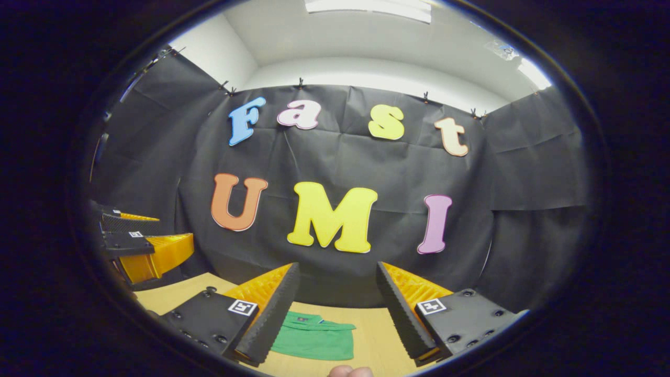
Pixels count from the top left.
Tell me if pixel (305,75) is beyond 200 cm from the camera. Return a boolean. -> false
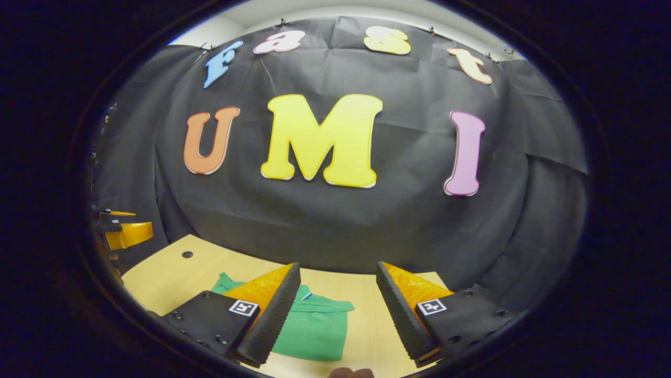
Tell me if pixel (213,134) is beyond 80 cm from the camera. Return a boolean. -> false
